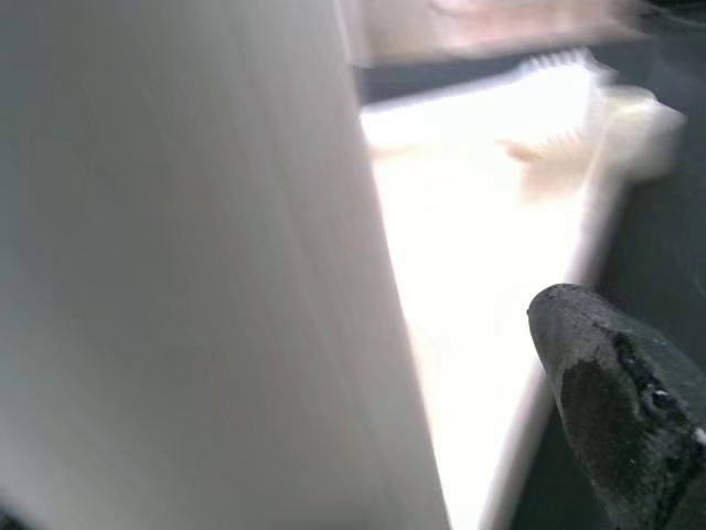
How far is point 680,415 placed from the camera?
6.0 cm

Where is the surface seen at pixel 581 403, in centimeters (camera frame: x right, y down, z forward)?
(3.9, 2.5, 7.7)

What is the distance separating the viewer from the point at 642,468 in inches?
2.58

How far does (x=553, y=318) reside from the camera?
0.090 m

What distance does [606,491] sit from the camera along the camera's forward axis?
0.235 ft

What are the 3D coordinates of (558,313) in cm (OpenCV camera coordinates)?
(4.1, 1.1, 8.9)

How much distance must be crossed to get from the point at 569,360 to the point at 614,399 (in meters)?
0.013

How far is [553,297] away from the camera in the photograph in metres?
0.094

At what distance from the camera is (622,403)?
6.8cm

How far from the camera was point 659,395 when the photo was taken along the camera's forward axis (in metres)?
0.064

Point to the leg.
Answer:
[186, 254]

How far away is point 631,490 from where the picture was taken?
67 millimetres

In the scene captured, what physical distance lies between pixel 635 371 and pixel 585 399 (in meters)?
0.012
